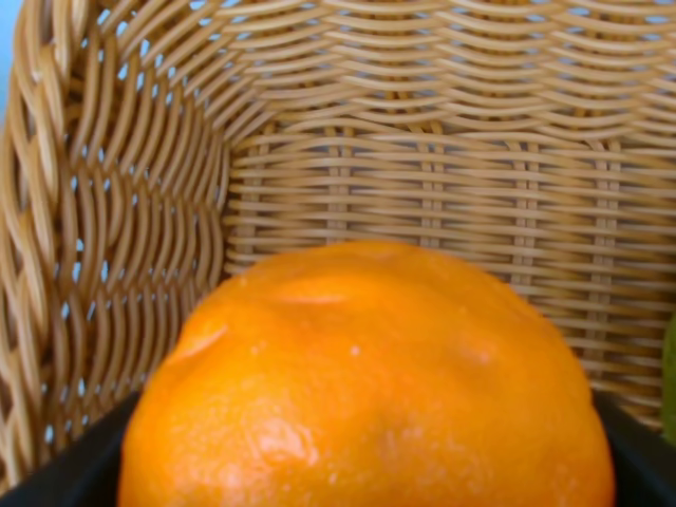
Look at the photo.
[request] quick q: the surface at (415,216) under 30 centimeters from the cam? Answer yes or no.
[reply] Yes.
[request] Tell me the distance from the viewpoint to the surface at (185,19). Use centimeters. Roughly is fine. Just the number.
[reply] 15
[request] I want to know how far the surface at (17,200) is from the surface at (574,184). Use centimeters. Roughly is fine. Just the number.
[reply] 14
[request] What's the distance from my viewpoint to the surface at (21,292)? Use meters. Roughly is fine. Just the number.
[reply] 0.12
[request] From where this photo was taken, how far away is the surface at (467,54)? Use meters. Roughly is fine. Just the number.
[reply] 0.16
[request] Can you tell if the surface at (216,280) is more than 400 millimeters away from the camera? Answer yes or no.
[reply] No.
